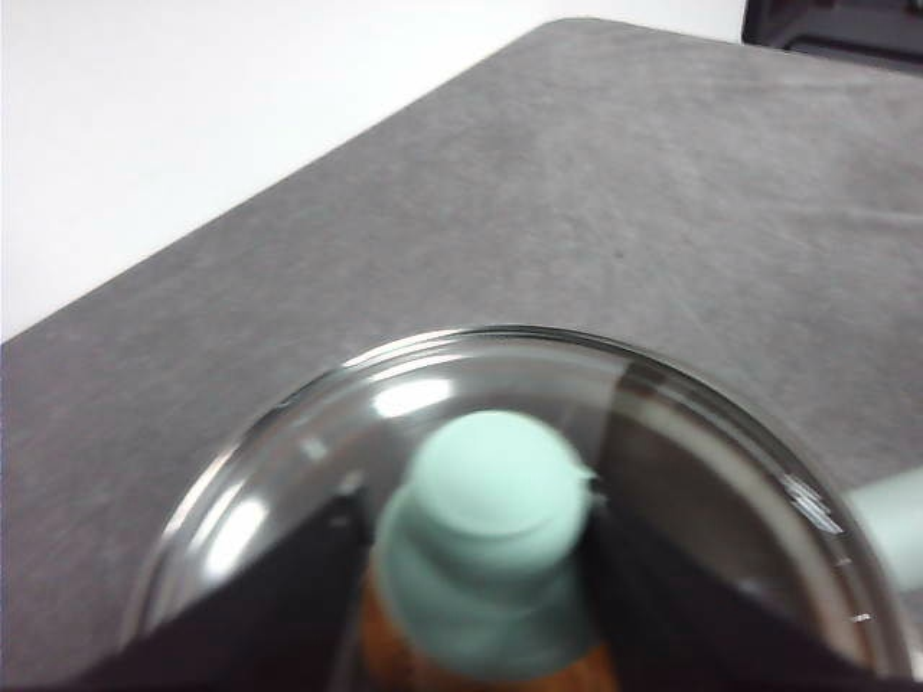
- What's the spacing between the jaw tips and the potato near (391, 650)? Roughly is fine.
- The potato near (391, 650) is 3 cm away.
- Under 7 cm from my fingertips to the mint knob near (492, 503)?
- yes
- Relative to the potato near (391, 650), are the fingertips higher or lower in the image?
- In the image, the fingertips appear higher than the potato near (391, 650).
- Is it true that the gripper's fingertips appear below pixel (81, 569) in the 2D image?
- No.
